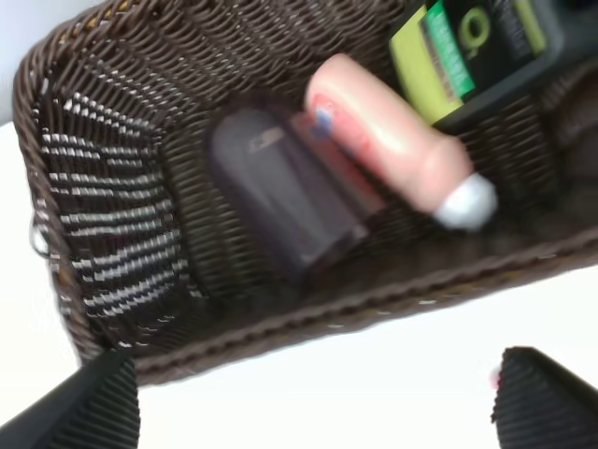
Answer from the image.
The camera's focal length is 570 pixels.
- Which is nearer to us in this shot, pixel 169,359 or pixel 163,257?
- Checking pixel 169,359 against pixel 163,257, the one with less depth is pixel 169,359.
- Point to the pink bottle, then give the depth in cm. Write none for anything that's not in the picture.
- 392,141, 29.0cm
